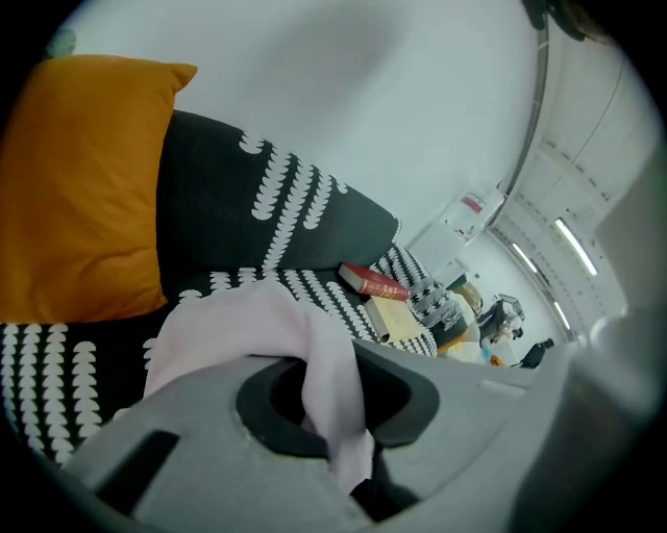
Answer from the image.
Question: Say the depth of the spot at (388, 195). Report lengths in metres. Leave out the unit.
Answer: 0.635

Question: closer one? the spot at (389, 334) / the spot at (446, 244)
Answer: spot at (389, 334)

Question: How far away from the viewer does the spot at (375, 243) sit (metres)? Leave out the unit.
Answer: 0.709

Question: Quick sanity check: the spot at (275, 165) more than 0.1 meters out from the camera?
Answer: Yep.

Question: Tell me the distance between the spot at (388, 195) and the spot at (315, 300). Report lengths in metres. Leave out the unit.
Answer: 0.534

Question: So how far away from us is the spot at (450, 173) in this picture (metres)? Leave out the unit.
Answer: 0.744

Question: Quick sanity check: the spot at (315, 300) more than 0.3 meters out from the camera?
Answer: Yep.

